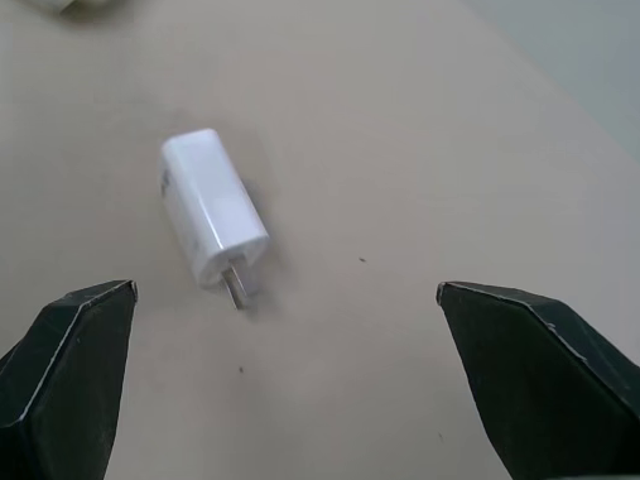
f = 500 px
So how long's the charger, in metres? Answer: My estimate is 0.069 m.
